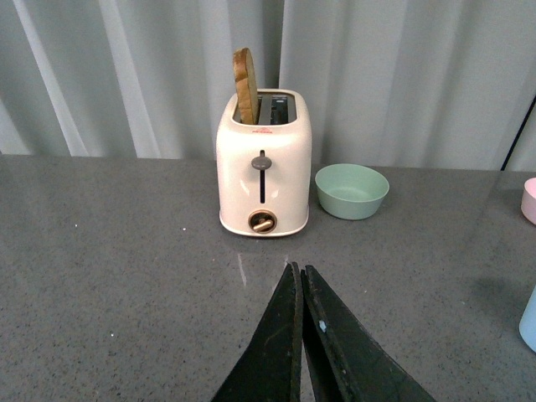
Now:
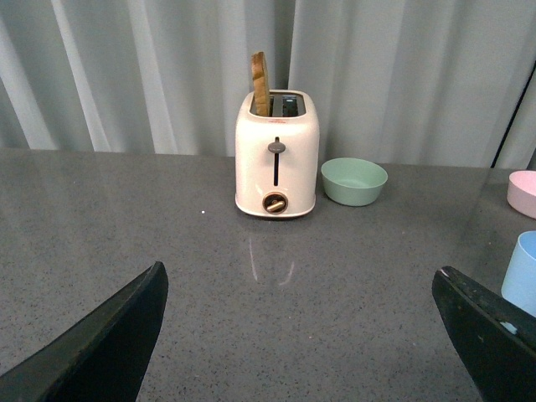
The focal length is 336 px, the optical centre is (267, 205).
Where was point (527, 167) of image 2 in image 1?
out of view
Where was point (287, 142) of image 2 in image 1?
[274, 156]
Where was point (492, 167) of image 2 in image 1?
[503, 168]
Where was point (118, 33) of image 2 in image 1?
[88, 27]
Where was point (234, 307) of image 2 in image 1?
[213, 352]
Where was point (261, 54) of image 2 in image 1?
[245, 51]
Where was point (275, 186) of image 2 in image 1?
[262, 203]
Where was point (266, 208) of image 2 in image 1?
[253, 228]
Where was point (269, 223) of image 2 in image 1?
[256, 242]
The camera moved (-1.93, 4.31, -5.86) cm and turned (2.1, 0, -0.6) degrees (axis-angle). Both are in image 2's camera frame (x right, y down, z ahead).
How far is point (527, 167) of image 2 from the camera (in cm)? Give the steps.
Same point in image 1: out of view, so can't triangulate
Depth ≈ 74.6 cm
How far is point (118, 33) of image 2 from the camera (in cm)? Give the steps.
Same point in image 1: (88, 27)
Lens distortion: small
With the camera's turn undone = (88, 27) rotated by (-2.1, 0, 0.6) degrees = (93, 41)
Shift in x = 93 − 118 = -25 px
Pixels from centre = 93 − 267 = -174 px
Depth = (focal length × move right − pixels from centre × move ahead) / shift = (336 × (-1.93) − (-174) × (-5.86)) / (-25) = (-648.48 − 1019.64) / (-25) = -1668.12 / (-25) = 66.7 cm
